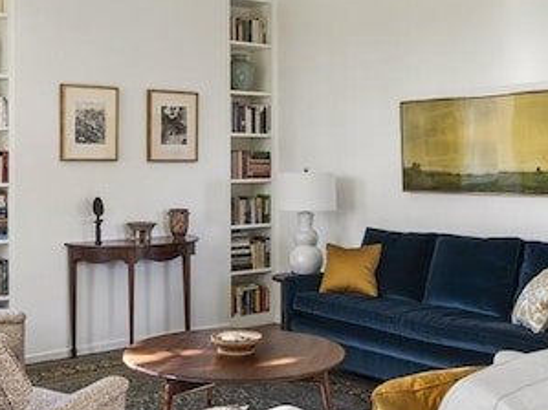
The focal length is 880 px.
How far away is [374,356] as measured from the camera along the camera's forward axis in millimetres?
4960

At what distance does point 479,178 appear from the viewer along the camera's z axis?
5422 millimetres

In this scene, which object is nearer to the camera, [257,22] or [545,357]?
[545,357]

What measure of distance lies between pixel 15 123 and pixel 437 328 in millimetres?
2931

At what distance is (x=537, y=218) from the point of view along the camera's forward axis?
514 cm

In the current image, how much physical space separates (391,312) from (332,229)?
1676 mm

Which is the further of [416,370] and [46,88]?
[46,88]

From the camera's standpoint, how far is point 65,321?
5.81 m

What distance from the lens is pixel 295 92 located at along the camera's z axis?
6.81 metres

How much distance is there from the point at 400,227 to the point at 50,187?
2.36 metres

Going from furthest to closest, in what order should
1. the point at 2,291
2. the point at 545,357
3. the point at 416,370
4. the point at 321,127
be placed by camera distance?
the point at 321,127 > the point at 2,291 > the point at 416,370 > the point at 545,357

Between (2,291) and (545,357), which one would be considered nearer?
(545,357)

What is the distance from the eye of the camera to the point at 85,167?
5.93 m

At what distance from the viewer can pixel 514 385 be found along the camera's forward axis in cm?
209

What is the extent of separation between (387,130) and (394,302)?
1.41 m

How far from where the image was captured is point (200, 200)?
6.55 m

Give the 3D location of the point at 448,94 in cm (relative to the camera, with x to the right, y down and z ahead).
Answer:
(110, -69, 563)

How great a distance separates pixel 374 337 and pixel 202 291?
1952 mm

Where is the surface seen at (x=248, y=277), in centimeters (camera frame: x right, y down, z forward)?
(-21, 59, 704)

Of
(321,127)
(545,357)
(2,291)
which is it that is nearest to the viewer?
(545,357)

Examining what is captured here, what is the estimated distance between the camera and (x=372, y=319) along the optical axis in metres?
4.95

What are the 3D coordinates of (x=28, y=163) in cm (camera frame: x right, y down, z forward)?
(-159, -27, 564)

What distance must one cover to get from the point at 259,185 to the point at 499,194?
2.30 metres
